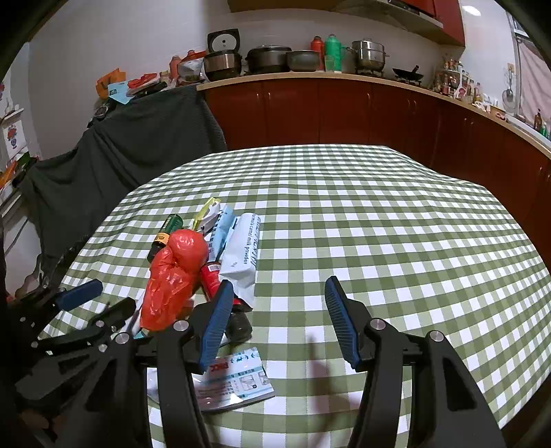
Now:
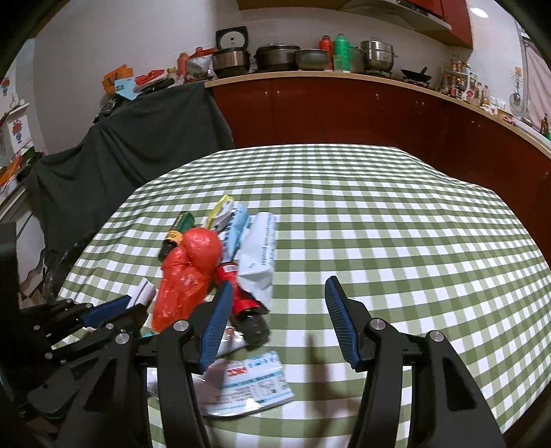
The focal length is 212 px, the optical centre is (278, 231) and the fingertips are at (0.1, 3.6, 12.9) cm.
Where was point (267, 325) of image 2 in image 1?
[249, 323]
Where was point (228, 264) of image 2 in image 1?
[212, 263]
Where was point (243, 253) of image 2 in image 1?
[227, 253]
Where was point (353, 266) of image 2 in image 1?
[336, 264]
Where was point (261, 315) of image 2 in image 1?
[243, 312]
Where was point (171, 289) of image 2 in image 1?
[158, 288]
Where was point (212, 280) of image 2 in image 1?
[198, 279]
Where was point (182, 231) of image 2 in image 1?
[169, 233]
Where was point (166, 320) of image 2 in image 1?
[154, 318]
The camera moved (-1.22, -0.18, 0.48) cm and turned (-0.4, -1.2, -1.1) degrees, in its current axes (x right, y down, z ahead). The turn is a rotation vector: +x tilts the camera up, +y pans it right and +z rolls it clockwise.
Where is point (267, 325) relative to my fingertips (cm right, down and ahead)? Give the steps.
In image 1: (249, 323)
Lens distortion: too large to triangulate
Depth by eye ≈ 14.2 cm
Right of the camera ≈ -0.8 cm
Down from the camera ≈ 6.8 cm
Offset = (right, down, depth) − fingertips = (-0.8, 6.8, 14.2) − (0.1, 3.6, 12.9) = (-0.9, 3.2, 1.3) cm
Would the fingertips close on that exact spot? no
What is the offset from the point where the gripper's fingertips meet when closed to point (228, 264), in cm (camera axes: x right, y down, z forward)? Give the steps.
In image 1: (212, 263)
Lens distortion: too large to triangulate
Depth by eye ≈ 17.6 cm
Right of the camera ≈ -4.3 cm
Down from the camera ≈ 2.8 cm
Offset = (right, down, depth) − fingertips = (-4.3, 2.8, 17.6) − (0.1, 3.6, 12.9) = (-4.4, -0.8, 4.7) cm
Would the fingertips close on that exact spot? no
